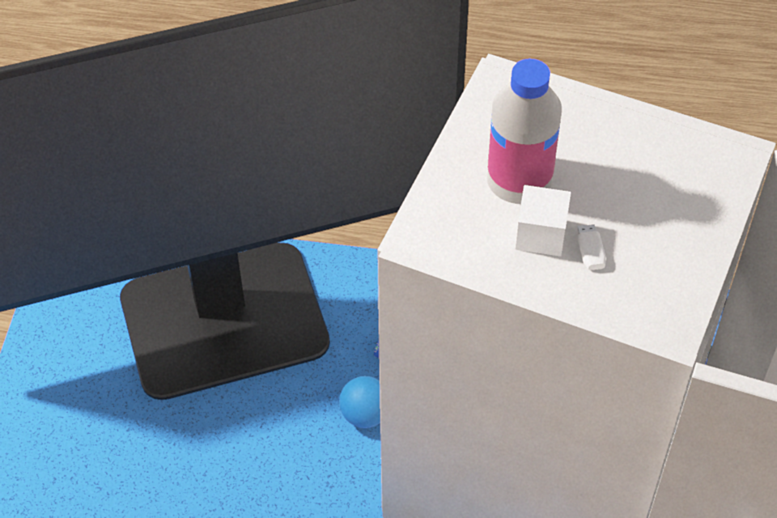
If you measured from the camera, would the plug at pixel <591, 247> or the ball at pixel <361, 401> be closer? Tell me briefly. The plug is nearer.
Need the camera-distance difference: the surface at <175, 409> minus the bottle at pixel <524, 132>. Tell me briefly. It's 1.7 ft farther away.
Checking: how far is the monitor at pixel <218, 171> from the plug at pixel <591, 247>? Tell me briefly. I'd say 1.5 ft.
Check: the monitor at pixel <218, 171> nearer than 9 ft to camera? Yes
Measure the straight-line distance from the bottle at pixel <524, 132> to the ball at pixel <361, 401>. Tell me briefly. It comes to 1.7 ft.
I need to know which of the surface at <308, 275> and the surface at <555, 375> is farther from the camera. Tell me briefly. It's the surface at <308, 275>.
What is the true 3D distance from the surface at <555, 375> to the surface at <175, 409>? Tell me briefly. ~1.9 ft
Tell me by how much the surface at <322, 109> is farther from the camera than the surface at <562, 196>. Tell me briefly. It's 1.0 ft deeper.
